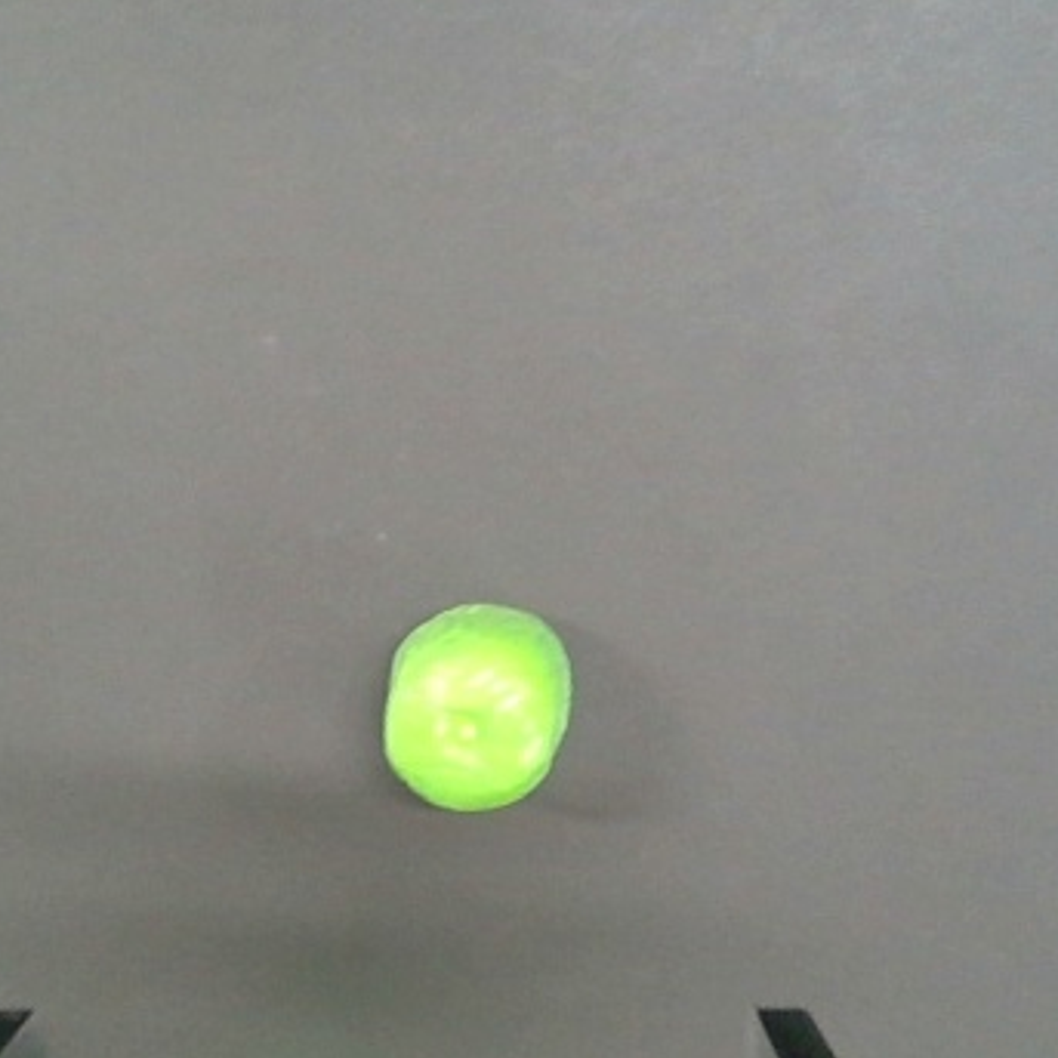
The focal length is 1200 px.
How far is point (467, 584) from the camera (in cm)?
47.3
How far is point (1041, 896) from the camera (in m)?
0.47
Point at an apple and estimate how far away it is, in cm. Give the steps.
Position in the image: (479, 704)
Endpoints: (478, 606), (478, 812)
Size in pixels = 812 - 606 = 206 px
Actual size ≈ 7.5 cm
Distance = focal length * actual size / size in pixels = 1200 * 7.5 / 206 = 43.7 cm
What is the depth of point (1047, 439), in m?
0.44
